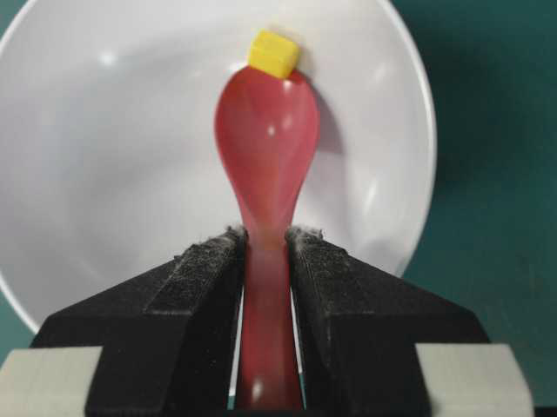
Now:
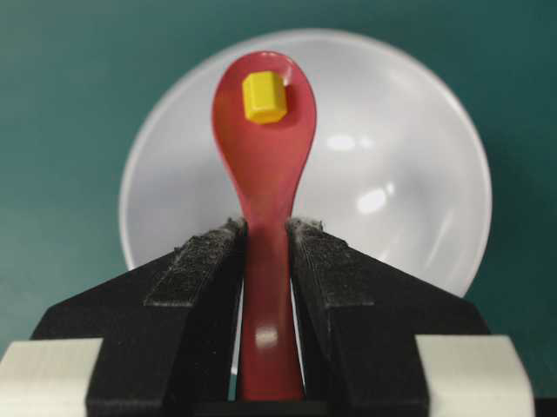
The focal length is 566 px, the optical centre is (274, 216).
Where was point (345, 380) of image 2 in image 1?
on the gripper
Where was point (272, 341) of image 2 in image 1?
moved
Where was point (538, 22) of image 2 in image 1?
out of view
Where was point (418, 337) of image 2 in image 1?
on the gripper
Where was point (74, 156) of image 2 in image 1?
out of view
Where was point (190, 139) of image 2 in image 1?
[58, 53]
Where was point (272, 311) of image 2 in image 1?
moved
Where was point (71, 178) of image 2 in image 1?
out of view
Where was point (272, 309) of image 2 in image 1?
moved
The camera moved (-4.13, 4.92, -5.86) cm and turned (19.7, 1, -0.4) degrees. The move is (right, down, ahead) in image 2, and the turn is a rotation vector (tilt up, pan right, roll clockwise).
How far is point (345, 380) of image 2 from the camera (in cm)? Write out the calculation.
Same point in image 1: it moves with the camera, so can't triangulate
Depth ≈ 7.7 cm
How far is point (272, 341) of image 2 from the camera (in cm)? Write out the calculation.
Same point in image 1: it moved, so can't triangulate
Depth ≈ 12.5 cm
